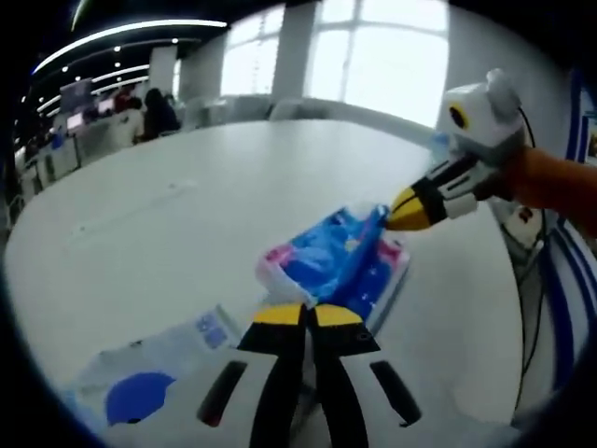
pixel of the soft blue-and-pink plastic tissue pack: (338,261)
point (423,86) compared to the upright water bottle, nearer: not in this picture
